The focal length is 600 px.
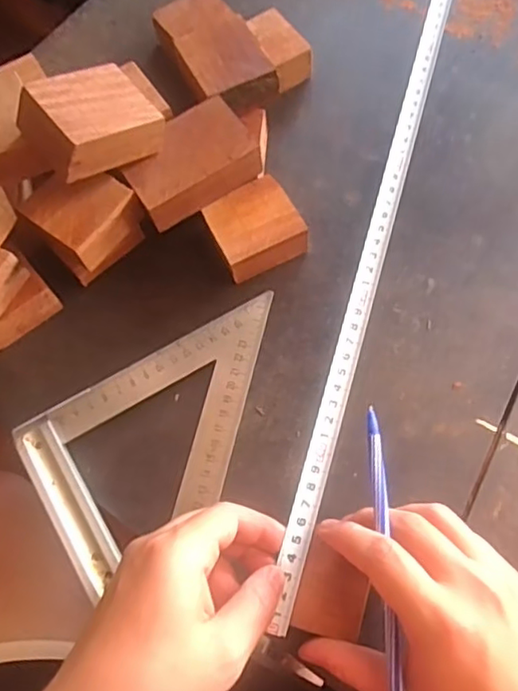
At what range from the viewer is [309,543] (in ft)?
1.07

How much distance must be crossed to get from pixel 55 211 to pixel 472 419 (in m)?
0.30

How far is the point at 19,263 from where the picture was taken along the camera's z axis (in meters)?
0.40

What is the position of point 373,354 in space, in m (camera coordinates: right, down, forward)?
(0.077, 0.006, 0.397)

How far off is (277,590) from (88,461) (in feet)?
0.49

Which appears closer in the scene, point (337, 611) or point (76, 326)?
point (337, 611)

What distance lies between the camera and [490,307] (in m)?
0.40

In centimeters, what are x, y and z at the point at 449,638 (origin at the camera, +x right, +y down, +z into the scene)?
(8.1, 12.6, 24.9)

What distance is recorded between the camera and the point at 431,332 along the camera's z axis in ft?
1.31

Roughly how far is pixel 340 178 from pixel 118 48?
0.773 feet

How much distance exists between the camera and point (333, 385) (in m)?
0.35

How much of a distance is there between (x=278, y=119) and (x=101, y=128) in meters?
0.17

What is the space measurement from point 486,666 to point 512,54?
0.46m

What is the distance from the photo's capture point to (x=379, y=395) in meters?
0.39

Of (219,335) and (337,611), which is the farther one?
(219,335)

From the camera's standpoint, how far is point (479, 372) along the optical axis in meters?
0.39

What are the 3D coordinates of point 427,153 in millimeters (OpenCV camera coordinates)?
(129, -147, 457)

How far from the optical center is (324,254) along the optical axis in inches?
16.85

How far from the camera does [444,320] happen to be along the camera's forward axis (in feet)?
1.32

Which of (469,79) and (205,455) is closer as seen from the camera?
(205,455)

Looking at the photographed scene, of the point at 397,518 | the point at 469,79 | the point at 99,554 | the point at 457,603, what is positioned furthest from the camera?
the point at 469,79

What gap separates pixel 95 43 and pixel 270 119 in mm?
175

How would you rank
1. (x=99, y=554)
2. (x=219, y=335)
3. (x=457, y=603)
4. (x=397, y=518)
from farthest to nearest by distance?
1. (x=219, y=335)
2. (x=99, y=554)
3. (x=397, y=518)
4. (x=457, y=603)
